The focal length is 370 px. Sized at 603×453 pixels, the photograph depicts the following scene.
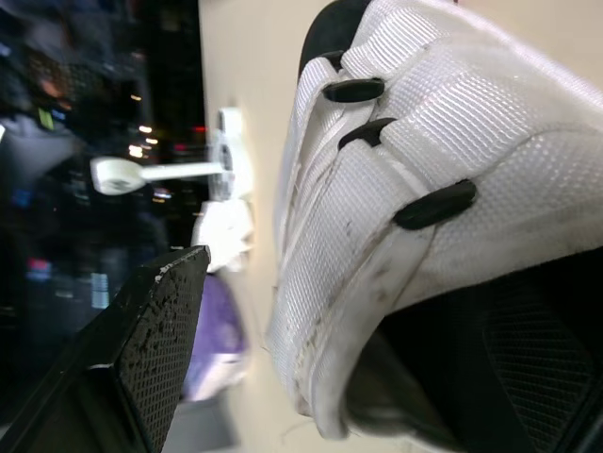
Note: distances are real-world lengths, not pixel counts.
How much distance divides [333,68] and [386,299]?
7.0 cm

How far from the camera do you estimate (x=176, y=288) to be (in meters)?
0.079

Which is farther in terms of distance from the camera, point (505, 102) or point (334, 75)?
point (334, 75)

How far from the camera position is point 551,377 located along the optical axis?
0.067 m

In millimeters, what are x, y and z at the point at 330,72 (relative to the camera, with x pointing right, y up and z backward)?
(8, 44, -103)

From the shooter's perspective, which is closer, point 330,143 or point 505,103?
point 505,103

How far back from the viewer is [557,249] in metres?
0.062

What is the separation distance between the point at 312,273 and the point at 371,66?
0.059 m

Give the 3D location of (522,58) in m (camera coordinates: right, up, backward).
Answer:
(0.049, 0.038, -0.081)

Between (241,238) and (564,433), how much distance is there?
37.4cm

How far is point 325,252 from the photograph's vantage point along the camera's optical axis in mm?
78

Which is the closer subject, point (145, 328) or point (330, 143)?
point (145, 328)

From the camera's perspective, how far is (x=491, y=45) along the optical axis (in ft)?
0.274

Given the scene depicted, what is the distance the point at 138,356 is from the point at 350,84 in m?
0.078

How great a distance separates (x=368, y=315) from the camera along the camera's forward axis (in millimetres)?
70

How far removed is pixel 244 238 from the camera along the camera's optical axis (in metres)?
0.417

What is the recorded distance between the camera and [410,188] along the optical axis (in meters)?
0.069

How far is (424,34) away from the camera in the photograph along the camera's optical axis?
9.0 cm

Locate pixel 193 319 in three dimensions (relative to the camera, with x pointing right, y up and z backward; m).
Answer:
(-0.027, -0.022, -0.089)
